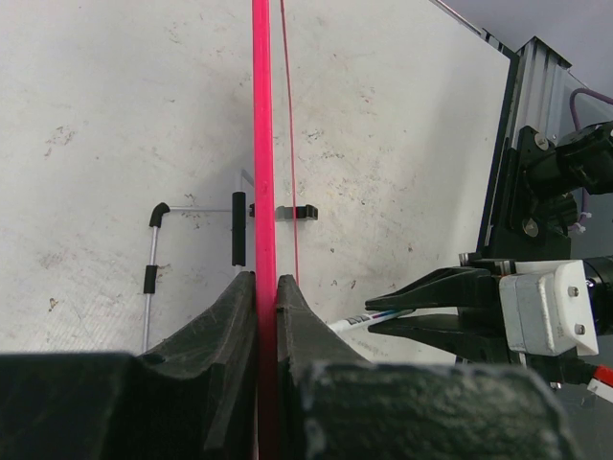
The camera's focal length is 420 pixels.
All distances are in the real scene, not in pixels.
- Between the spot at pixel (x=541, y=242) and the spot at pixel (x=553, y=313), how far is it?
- 45 cm
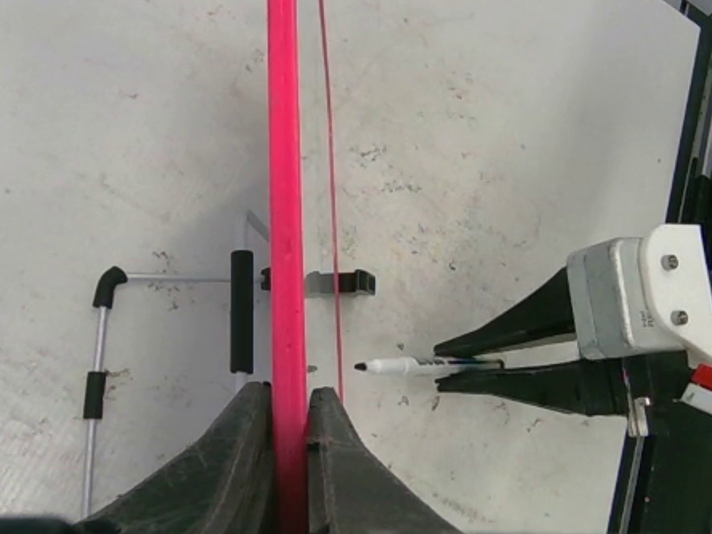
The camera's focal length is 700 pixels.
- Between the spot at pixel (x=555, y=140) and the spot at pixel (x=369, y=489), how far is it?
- 56 cm
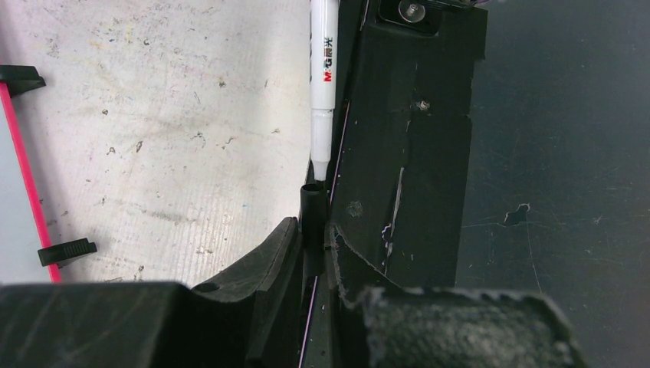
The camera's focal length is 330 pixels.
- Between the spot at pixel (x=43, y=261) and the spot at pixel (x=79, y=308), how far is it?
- 28 cm
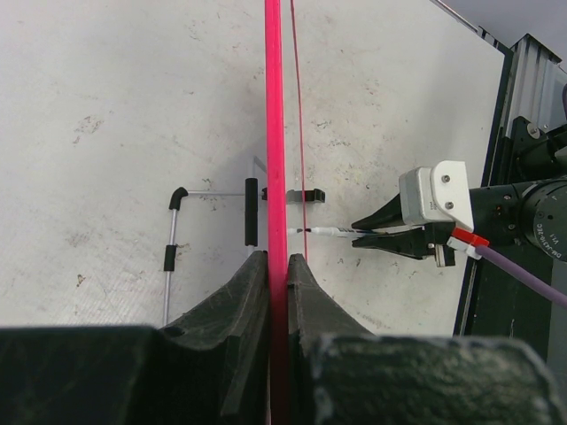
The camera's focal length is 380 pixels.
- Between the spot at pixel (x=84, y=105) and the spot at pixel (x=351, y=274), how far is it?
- 35 cm
